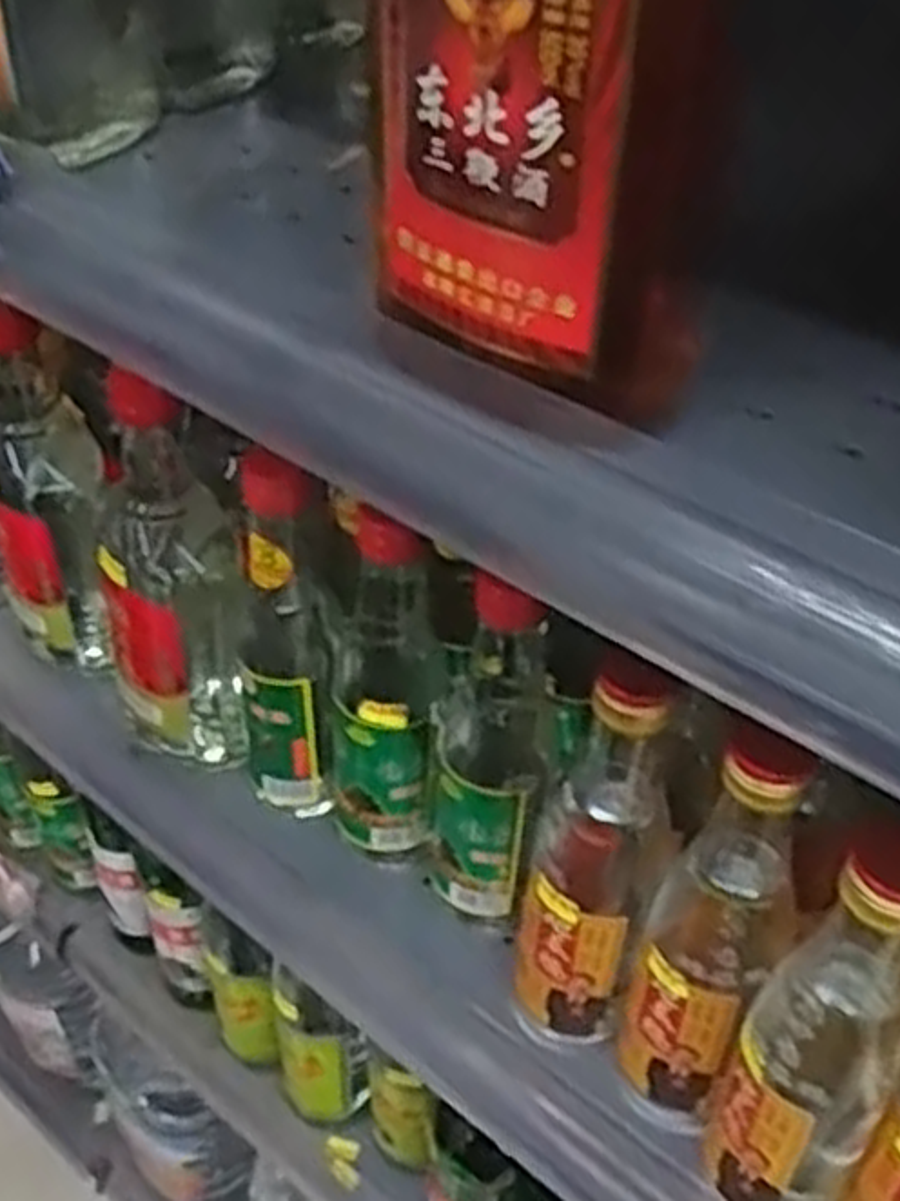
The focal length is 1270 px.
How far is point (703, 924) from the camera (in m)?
0.46
